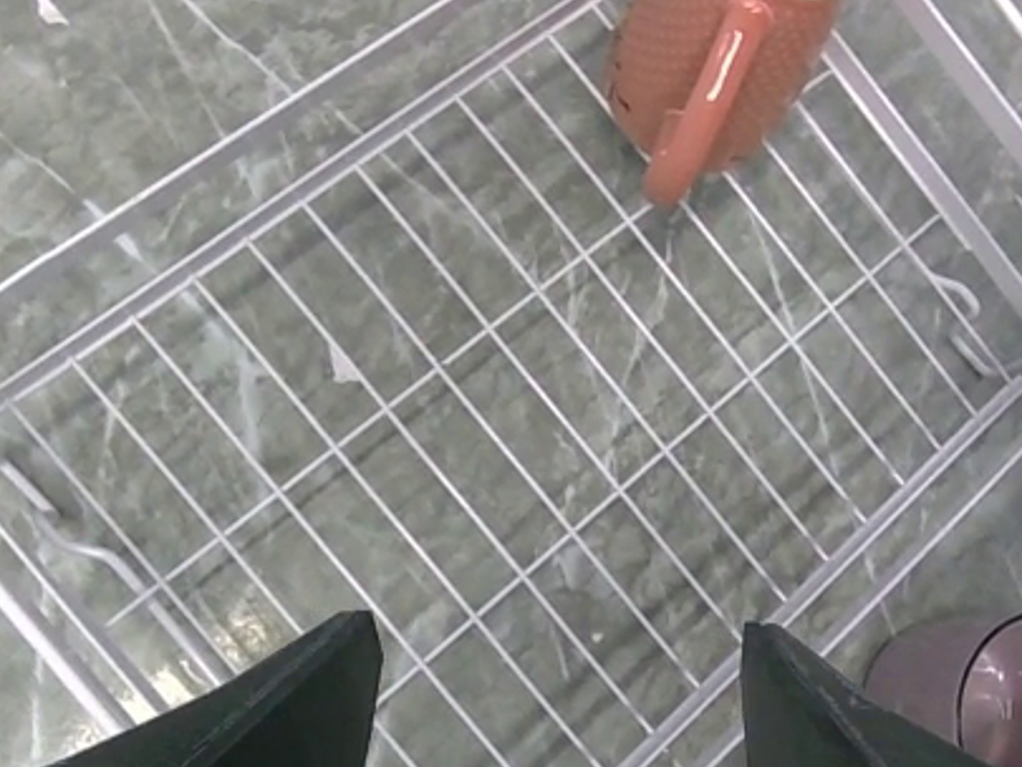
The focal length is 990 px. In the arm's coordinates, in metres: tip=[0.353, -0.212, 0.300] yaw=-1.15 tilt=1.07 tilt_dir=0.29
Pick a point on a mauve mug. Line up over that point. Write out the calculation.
Mauve mug: at (1013, 687)
Where the gripper would land: (426, 675)
Gap right in the picture ≈ 0.286 m
Gap up in the picture ≈ -0.001 m
Picture right, in the arm's axes = (cos(yaw), sin(yaw)) = (cos(-1.15), sin(-1.15)) = (0.408, -0.913)
Picture up, in the arm's axes = (-sin(yaw), cos(yaw)) = (0.913, 0.408)
Move = gap right × picture right + gap up × picture up = 0.286 × (0.408, -0.913) + (-0.001) × (0.913, 0.408) = (0.116, -0.262) m
Goal = tip + move = (0.353, -0.212) + (0.116, -0.262) = (0.469, -0.474) m
Distance to move = √(0.116² + (-0.262)²) = 0.287 m
Lined up already (within 0.02 m)? 0.287 ≥ 0.02, so no
